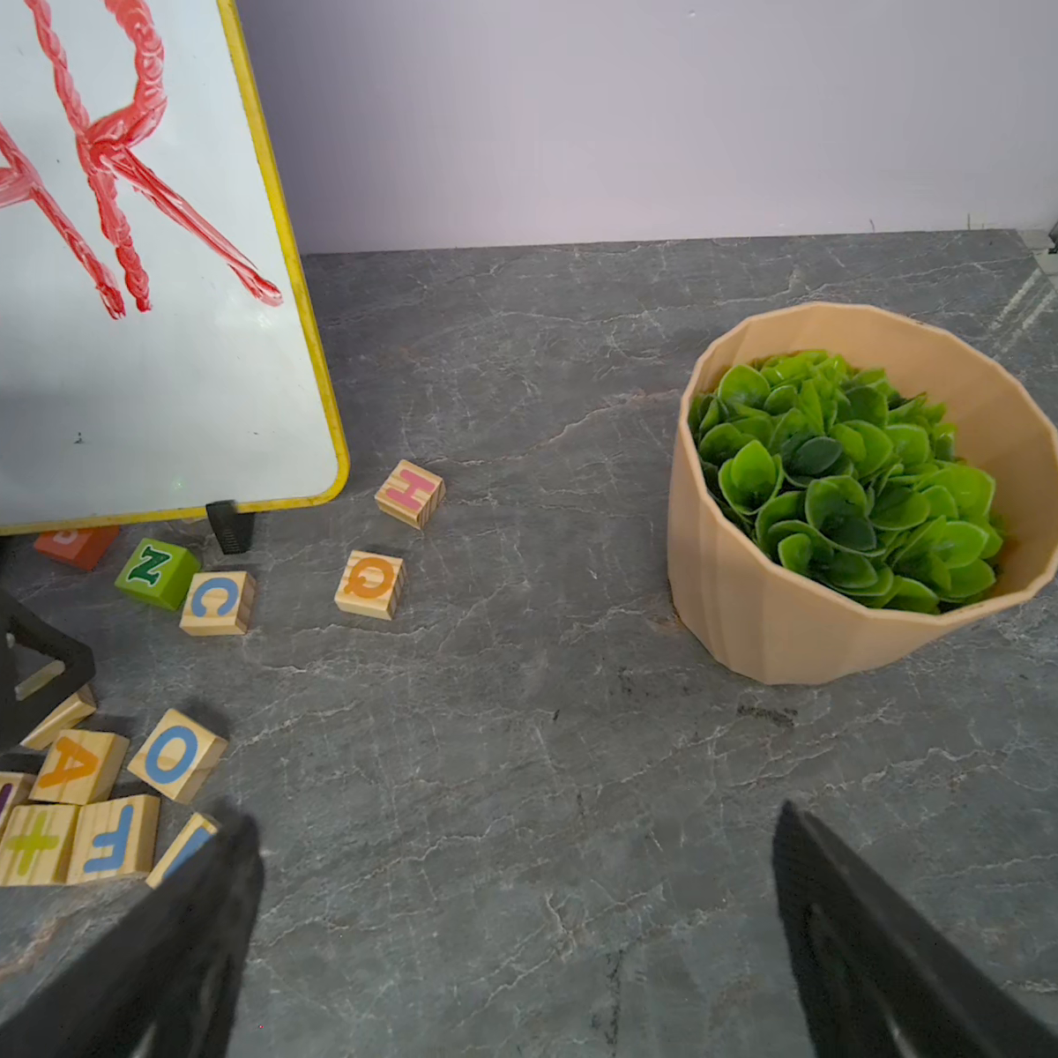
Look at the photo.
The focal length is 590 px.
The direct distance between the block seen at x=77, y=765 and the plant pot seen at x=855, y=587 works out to 34.2 cm.
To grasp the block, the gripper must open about 3.4 cm.
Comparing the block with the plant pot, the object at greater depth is the block.
